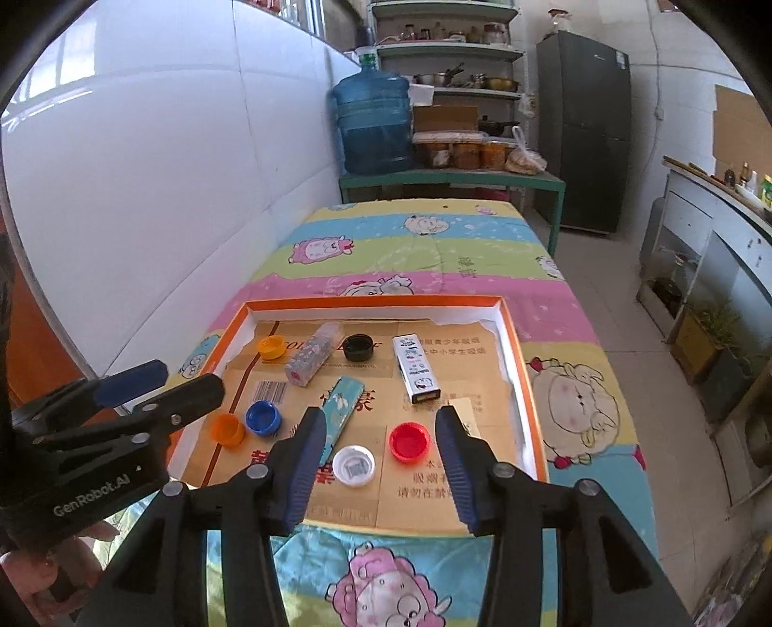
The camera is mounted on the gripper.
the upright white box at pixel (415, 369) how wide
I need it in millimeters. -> About 26mm.
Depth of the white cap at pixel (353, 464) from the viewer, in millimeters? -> Maybe 205mm.
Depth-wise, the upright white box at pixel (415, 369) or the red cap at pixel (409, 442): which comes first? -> the red cap
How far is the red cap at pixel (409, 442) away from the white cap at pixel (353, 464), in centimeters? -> 4.6cm
